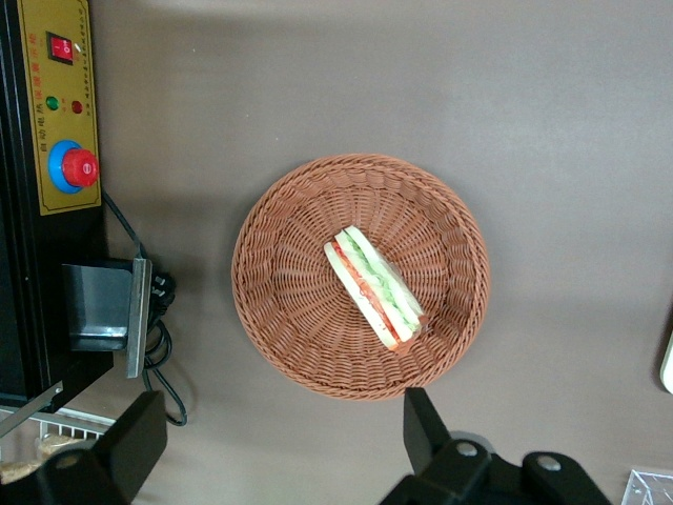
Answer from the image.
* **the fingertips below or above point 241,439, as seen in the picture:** Above
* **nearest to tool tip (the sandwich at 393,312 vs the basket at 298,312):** The sandwich
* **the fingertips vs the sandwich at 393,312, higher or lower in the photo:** Lower
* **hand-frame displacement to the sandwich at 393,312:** 0.067 m right, then 0.041 m down, then 0.234 m forward
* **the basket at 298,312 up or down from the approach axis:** Down
